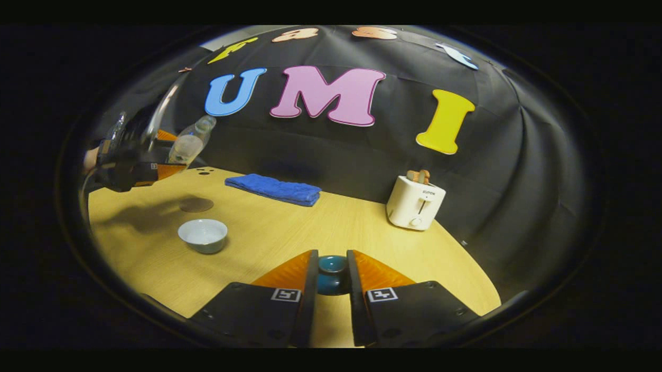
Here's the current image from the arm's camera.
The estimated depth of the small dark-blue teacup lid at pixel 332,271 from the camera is 116 millimetres.
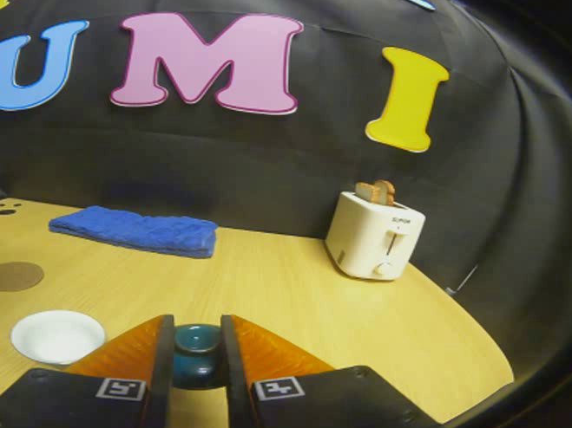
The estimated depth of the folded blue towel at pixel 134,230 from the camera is 488 millimetres.
